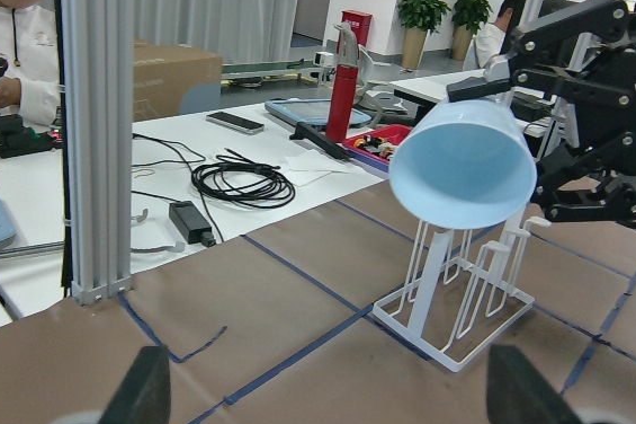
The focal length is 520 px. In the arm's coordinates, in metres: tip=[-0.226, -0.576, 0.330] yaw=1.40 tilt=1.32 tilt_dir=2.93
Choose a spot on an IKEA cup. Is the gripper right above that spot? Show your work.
IKEA cup: pixel (462, 171)
Where the gripper would land: below the picture
Gap right in the picture ~ 0.115 m
Gap up in the picture ~ 0.232 m
Picture right, in the arm's axes = (cos(yaw), sin(yaw)) = (cos(1.40), sin(1.40)) = (0.170, 0.985)
Picture up, in the arm's axes = (-sin(yaw), cos(yaw)) = (-0.985, 0.170)
Move = gap right * picture right + gap up * picture up = 0.115 * (0.170, 0.985) + 0.232 * (-0.985, 0.170) = (-0.209, 0.153) m
New position = tip + move = (-0.226, -0.576) + (-0.209, 0.153) = (-0.435, -0.423) m
Distance to move = sqrt((-0.209)**2 + 0.153**2) = 0.259 m
Lined up (within 0.02 m)? 0.259 >= 0.02, so no
